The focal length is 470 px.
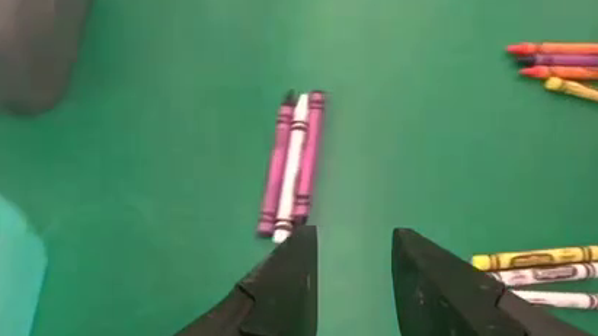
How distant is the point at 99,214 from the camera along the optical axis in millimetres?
260

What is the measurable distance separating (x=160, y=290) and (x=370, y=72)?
0.183 metres

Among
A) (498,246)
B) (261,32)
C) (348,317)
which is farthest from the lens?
(261,32)

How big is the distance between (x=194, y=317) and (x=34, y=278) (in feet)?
0.262

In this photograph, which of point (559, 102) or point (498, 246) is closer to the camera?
point (498, 246)

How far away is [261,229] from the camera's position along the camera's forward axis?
260mm

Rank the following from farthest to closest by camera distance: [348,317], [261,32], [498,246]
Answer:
1. [261,32]
2. [498,246]
3. [348,317]

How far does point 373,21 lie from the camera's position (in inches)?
12.56

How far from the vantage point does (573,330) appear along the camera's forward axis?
0.203 ft

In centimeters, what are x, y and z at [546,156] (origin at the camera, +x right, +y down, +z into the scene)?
(16.2, -0.8, 30.2)

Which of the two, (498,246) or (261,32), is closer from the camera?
(498,246)

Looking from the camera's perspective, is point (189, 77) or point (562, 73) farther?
point (562, 73)

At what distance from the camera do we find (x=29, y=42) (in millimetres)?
225

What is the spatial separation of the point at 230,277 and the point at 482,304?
0.203m

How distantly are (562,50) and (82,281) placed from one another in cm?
33.7

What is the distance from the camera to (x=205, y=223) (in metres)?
0.264

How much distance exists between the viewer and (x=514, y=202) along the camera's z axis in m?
0.289

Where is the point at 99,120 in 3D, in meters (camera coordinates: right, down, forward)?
(-0.115, -0.028, 0.276)

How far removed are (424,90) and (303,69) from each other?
0.080 meters

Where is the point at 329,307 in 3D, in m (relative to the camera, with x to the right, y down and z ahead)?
(0.017, 0.076, 0.258)

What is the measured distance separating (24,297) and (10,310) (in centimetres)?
1.4

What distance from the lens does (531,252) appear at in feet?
0.903

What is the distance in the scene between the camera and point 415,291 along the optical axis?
0.288ft
